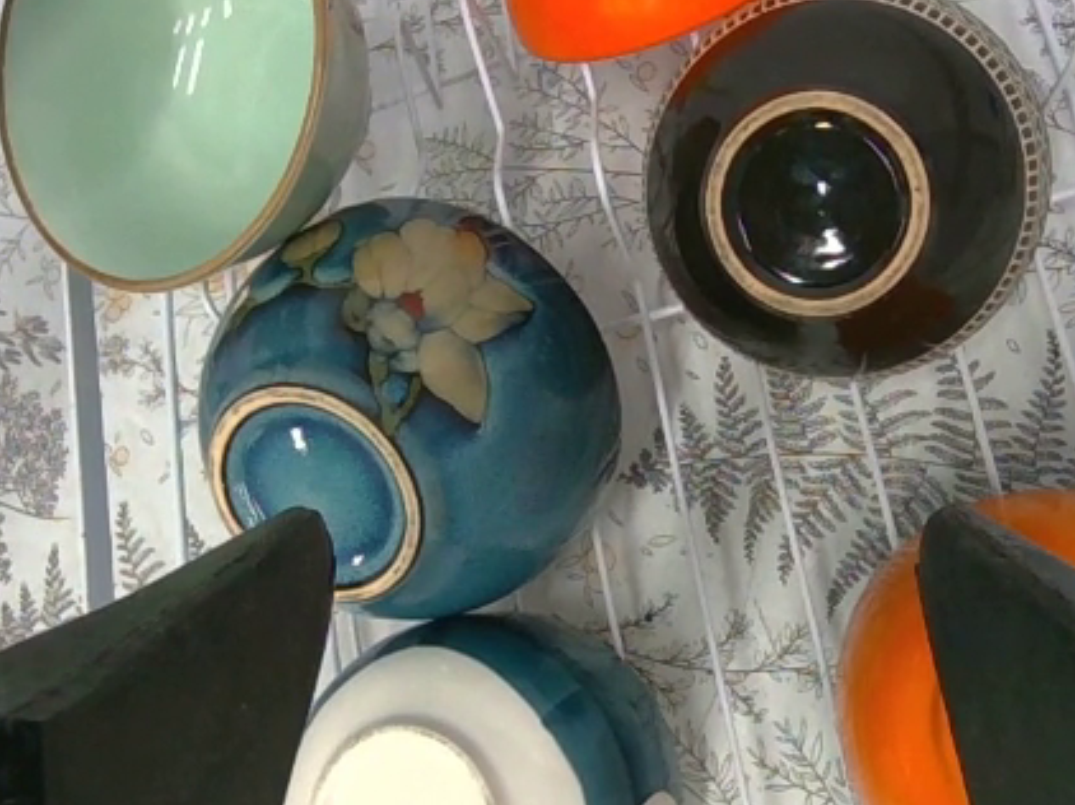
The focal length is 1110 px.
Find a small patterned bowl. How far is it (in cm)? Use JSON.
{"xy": [406, 383], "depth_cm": 26.7}
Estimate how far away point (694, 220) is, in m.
0.28
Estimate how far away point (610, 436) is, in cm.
31.8
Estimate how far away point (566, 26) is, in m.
0.32
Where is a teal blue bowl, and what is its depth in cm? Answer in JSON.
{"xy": [179, 44], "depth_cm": 31.7}
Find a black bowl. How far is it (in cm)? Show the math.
Position in the image: (847, 151)
Edges: (648, 177), (1048, 177)
Apparent size = 1048 - 648 = 400 px
Physical size: about 10.0 cm
Depth = focal length * physical size / apparent size = 1110 * 10.0 / 400 = 27.8 cm
